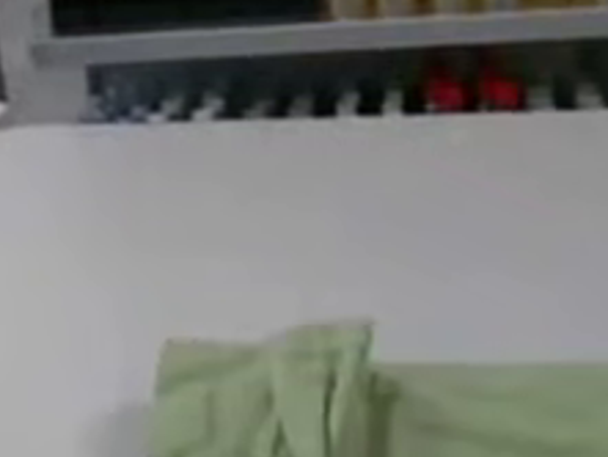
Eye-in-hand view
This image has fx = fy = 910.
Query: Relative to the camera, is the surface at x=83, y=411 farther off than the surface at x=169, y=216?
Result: No
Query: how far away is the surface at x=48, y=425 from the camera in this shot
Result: Approximately 0.280 m
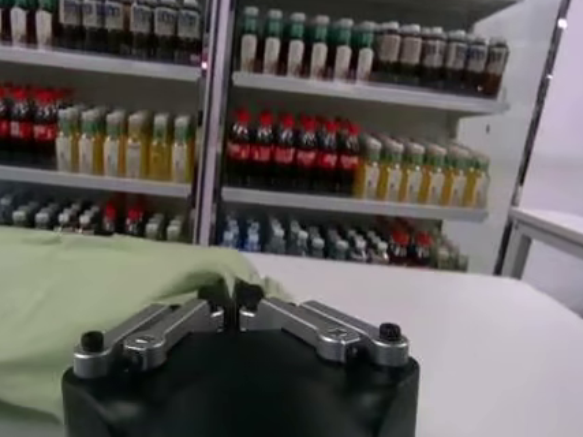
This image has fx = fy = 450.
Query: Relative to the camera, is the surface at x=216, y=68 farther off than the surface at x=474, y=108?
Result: No
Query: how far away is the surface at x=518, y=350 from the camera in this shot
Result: Approximately 0.486 m
